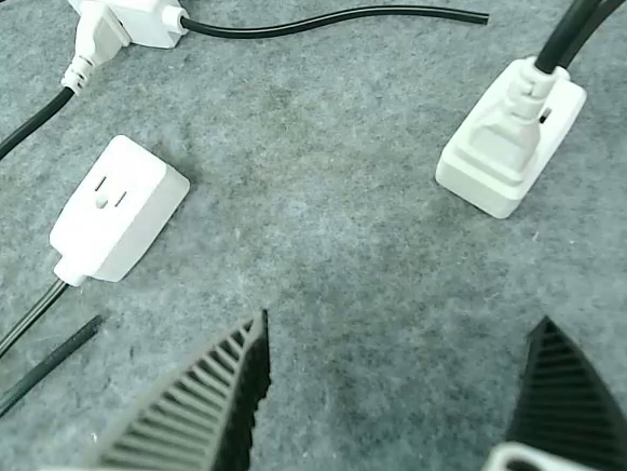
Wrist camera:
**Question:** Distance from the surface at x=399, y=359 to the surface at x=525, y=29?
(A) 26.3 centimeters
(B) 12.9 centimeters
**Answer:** (B) 12.9 centimeters

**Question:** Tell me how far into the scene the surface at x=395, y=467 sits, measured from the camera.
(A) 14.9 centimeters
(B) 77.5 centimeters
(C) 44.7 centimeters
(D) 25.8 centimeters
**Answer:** (A) 14.9 centimeters

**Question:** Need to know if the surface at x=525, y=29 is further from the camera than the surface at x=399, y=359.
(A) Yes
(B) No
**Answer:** (A) Yes

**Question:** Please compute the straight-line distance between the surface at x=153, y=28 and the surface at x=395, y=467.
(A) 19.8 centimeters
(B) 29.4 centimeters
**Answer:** (A) 19.8 centimeters

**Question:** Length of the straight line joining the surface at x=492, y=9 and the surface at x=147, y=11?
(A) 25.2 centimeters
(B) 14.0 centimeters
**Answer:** (B) 14.0 centimeters

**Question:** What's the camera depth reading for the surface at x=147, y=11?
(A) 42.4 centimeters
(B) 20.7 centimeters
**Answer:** (B) 20.7 centimeters

